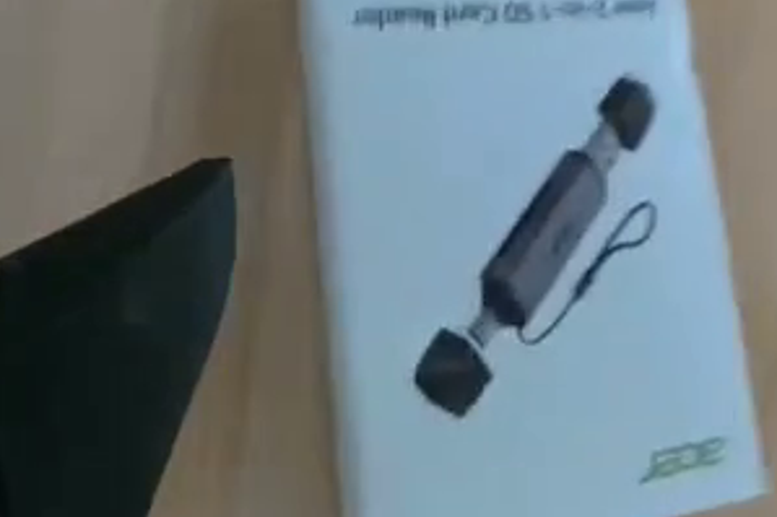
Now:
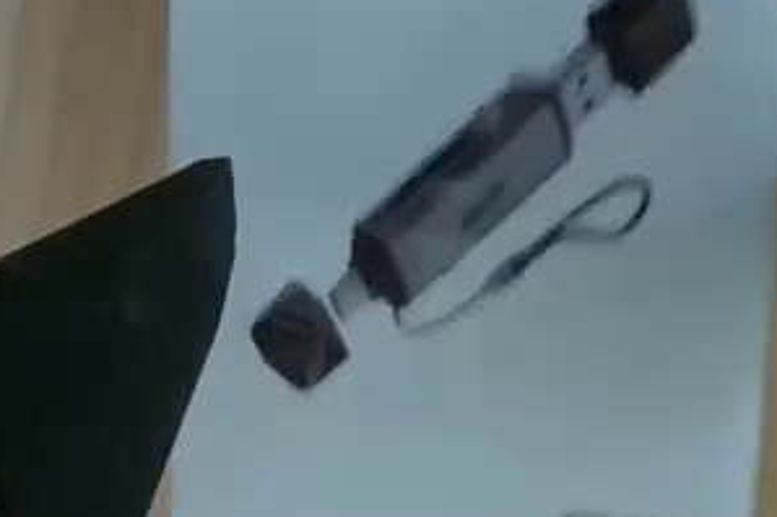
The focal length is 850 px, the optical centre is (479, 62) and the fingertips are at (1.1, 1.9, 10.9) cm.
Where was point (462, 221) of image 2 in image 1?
[551, 254]
